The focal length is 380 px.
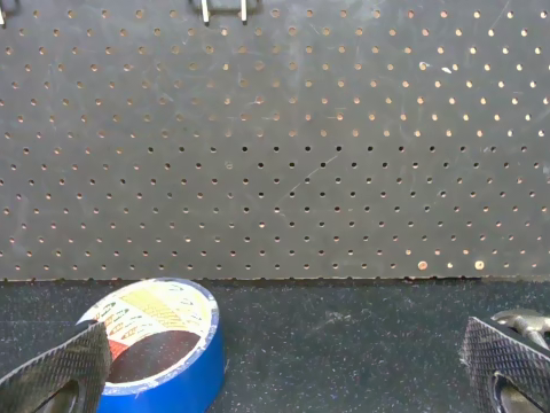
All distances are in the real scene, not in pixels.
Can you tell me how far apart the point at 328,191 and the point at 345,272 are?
0.252ft

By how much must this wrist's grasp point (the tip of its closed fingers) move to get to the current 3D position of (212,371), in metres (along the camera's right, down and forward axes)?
(-0.042, 0.071, 0.133)

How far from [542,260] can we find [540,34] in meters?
0.187

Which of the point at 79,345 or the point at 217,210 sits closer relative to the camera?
the point at 79,345

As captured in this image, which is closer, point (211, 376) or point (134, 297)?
point (211, 376)

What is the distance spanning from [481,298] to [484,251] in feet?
0.135

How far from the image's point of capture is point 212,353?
22.9 cm

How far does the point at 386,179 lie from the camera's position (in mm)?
308

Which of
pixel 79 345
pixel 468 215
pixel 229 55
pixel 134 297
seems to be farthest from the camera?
pixel 468 215

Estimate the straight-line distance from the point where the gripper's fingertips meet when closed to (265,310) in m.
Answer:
0.215

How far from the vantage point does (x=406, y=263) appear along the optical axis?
0.328 m

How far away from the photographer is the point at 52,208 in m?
0.329

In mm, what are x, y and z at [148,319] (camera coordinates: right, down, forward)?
(-89, 80, 266)

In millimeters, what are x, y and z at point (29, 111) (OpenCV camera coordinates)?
(-198, -76, 308)

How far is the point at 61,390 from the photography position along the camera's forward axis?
0.255 ft

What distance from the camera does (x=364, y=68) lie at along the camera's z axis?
28.6cm

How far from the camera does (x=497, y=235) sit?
0.317m

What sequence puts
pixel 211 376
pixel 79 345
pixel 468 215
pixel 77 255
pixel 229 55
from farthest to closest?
pixel 77 255 → pixel 468 215 → pixel 229 55 → pixel 211 376 → pixel 79 345

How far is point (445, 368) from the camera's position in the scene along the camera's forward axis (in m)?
0.254

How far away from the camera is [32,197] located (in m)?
0.328

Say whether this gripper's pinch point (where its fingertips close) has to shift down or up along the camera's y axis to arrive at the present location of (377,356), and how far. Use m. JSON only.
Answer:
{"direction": "down", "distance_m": 0.076}

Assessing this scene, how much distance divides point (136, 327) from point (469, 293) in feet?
0.885

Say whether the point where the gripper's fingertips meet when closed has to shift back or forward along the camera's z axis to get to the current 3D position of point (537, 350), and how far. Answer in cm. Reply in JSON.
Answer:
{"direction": "back", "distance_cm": 2.5}

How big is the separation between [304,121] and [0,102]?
0.244 m

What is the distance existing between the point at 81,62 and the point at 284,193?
188 millimetres

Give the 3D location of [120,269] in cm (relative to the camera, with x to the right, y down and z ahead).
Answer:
(-13.9, 5.7, 34.2)

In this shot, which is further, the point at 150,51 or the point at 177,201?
the point at 177,201
